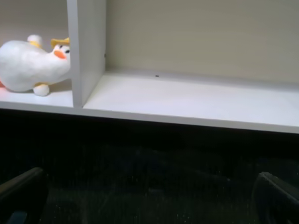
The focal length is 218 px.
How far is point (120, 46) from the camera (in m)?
0.462
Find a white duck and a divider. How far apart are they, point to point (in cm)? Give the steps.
White duck: at (29, 64), depth ≈ 30.0 cm
Divider: at (86, 45), depth ≈ 29.5 cm
Difference across the image ≈ 8.5 cm
Depth difference = 30.0 − 29.5 = 0.5 cm
Straight-line distance = √(difference across the image² + depth difference²) = √(8.5² + 0.5²) = 8.5 cm
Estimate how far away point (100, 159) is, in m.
0.350
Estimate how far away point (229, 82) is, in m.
0.460
